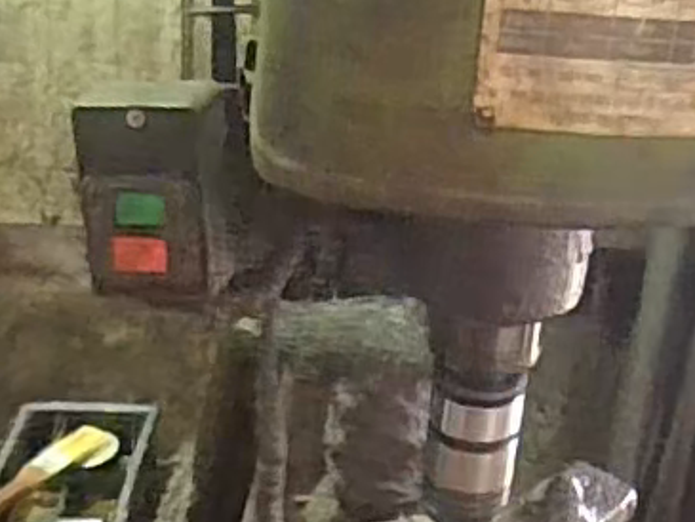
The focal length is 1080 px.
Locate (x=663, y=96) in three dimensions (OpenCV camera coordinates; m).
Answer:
(0.103, -0.053, 0.350)

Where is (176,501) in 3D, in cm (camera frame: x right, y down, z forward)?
(-12.0, 16.9, 75.7)

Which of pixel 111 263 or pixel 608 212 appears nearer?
pixel 608 212

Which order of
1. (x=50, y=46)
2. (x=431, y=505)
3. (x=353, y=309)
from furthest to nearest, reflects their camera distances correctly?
(x=50, y=46), (x=353, y=309), (x=431, y=505)

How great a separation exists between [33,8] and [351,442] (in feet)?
2.543

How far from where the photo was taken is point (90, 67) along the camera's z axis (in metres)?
1.333

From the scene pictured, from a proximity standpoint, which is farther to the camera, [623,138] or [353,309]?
[353,309]

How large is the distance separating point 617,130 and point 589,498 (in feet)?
1.192

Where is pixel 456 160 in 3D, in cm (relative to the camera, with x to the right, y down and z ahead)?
(3.6, -3.3, 35.7)

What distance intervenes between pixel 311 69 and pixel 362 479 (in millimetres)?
457

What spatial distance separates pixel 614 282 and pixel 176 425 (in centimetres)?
63.8

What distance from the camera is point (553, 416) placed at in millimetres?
1612

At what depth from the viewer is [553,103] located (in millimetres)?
346

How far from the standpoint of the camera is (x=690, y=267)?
143.3 centimetres

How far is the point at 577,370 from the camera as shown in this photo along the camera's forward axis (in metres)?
1.578

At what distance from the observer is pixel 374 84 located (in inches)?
13.97

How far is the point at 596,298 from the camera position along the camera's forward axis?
1.519 meters

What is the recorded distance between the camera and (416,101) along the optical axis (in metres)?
0.353

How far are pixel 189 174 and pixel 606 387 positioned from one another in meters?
1.187

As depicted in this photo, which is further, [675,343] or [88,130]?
[675,343]

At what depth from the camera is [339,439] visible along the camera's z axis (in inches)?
30.10

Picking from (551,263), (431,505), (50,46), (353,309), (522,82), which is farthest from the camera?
(50,46)

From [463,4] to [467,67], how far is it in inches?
0.76
